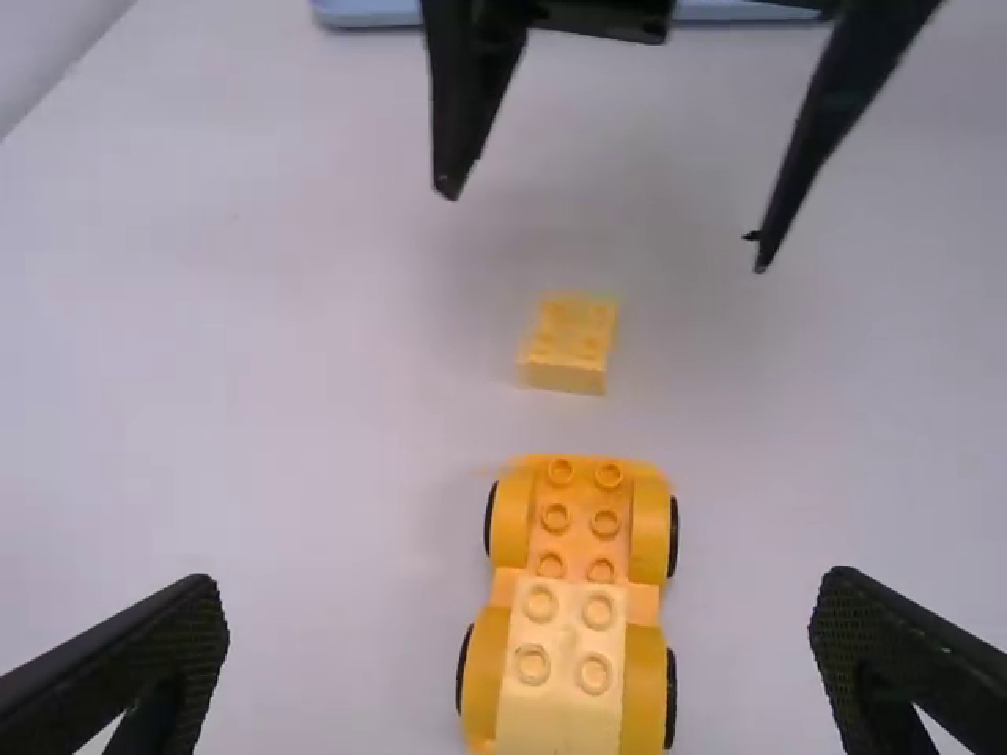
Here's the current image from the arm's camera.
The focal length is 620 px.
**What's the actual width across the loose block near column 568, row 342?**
3.5 centimeters

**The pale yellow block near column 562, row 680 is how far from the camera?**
15.9 centimeters

